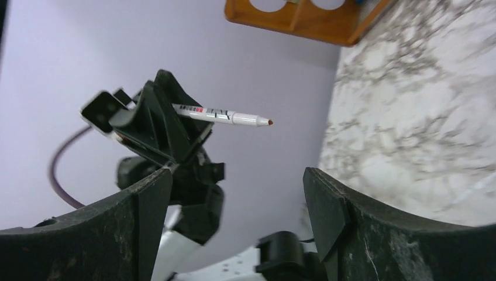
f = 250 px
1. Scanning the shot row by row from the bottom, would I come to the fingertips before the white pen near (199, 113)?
yes
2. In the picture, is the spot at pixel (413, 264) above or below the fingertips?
below
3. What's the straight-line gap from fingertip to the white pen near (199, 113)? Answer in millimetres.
81
